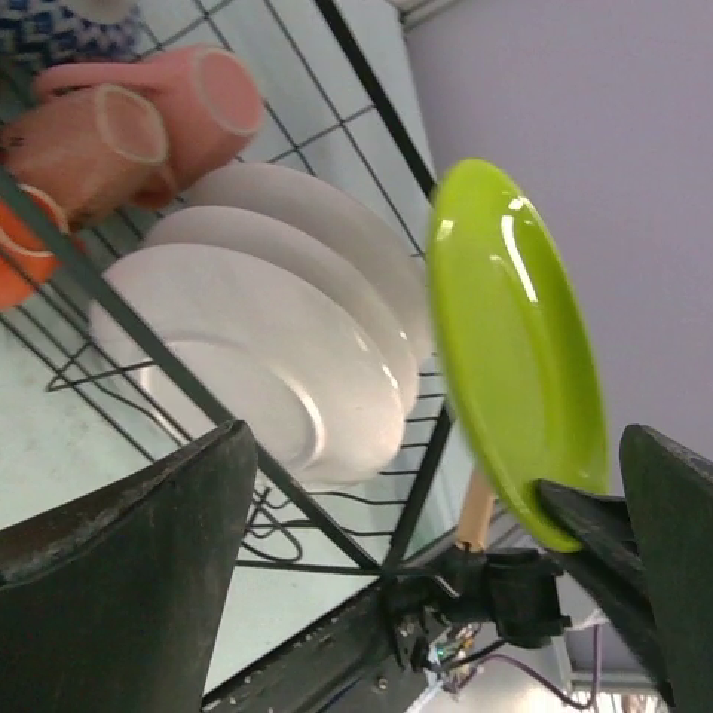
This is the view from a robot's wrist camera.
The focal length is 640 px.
The green plate near (x=513, y=342) lands on which side, right or left, if the image is flipped side-to-side?

left

If the robot turns its camera a little to the left, does the blue patterned bowl near (x=45, y=33) move toward the middle of the view?

yes

